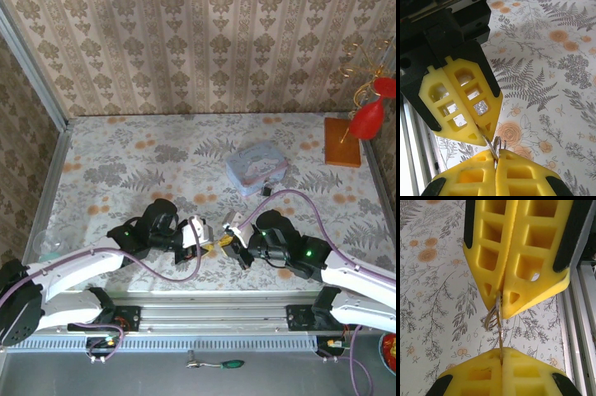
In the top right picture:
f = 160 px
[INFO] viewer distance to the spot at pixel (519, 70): 32 centimetres
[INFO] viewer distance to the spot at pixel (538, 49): 35 centimetres
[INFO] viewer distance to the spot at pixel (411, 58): 9 centimetres
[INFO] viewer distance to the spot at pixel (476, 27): 12 centimetres
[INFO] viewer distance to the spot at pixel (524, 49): 35 centimetres
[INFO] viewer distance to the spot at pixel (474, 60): 9 centimetres
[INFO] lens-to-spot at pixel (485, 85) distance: 10 centimetres
